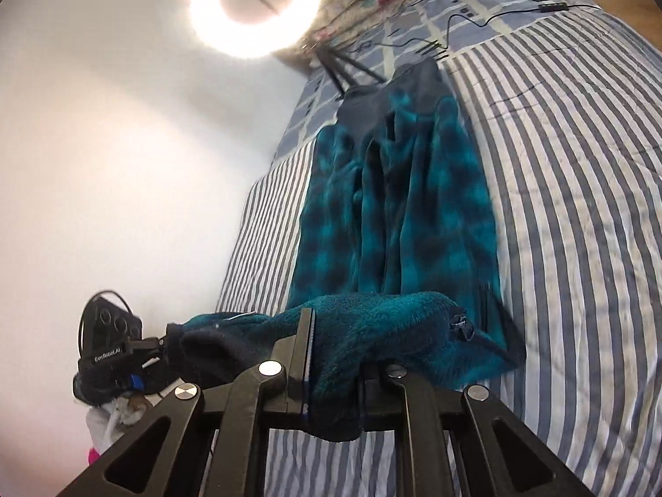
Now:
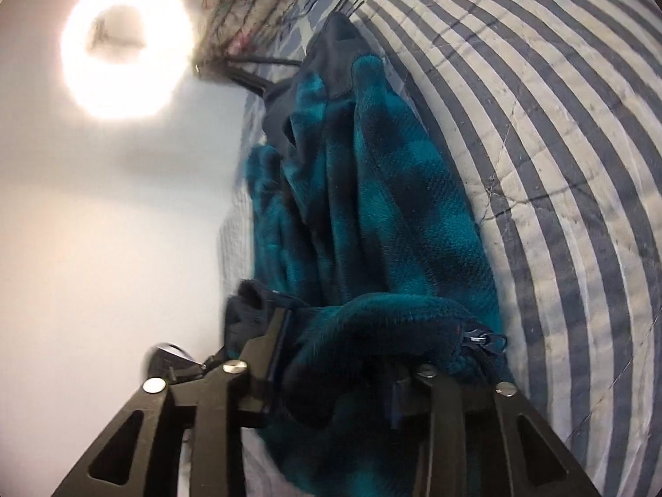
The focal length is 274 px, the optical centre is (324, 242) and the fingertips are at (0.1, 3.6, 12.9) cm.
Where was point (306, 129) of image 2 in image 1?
[404, 120]
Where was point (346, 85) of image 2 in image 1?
[430, 109]
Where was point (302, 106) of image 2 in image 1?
[400, 110]
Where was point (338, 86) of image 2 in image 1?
[423, 107]
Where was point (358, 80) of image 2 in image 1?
[442, 110]
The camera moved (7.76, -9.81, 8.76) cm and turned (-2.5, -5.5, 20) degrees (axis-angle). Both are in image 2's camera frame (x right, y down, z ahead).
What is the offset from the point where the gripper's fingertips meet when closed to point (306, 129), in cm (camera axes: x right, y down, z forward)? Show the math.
Same point in image 1: (404, 120)
Lens distortion: too large to triangulate
Estimated depth ≈ 19.9 cm
Right of the camera ≈ -1.4 cm
Down from the camera ≈ -8.7 cm
Offset = (right, down, depth) - fingertips = (-1.4, -8.7, 19.9) - (0.1, 3.6, 12.9) = (-1.5, -12.3, 7.0) cm
Between the fingers? no
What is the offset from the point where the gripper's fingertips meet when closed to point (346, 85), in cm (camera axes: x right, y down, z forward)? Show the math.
Same point in image 1: (430, 109)
Lens distortion: too large to triangulate
Estimated depth ≈ 19.2 cm
Right of the camera ≈ 1.8 cm
Down from the camera ≈ -12.4 cm
Offset = (right, down, depth) - fingertips = (1.8, -12.4, 19.2) - (0.1, 3.6, 12.9) = (1.7, -16.0, 6.3) cm
Between the fingers? no
